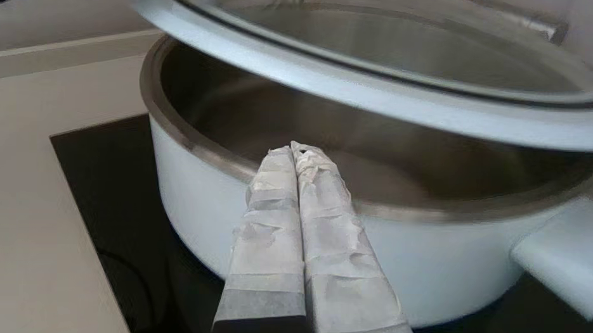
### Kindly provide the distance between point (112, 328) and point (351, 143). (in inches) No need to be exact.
11

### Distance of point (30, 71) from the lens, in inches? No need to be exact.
20

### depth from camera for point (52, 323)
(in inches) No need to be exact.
9

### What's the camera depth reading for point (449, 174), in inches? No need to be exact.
15

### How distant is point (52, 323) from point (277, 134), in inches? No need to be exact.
10

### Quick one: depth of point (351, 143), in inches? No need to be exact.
16

